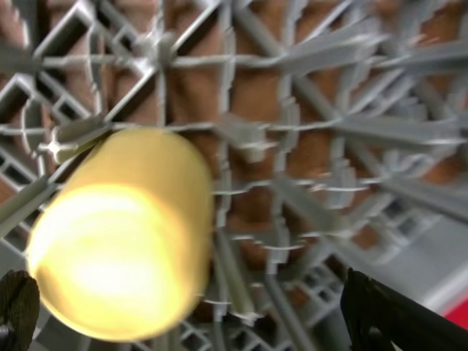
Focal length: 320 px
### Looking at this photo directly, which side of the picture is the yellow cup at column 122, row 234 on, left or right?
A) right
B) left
B)

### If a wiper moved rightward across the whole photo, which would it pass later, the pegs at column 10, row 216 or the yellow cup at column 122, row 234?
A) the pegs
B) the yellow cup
B)

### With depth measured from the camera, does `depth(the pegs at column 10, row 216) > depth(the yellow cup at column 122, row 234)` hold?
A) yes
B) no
A)

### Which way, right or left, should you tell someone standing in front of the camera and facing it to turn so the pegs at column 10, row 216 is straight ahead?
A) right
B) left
A)

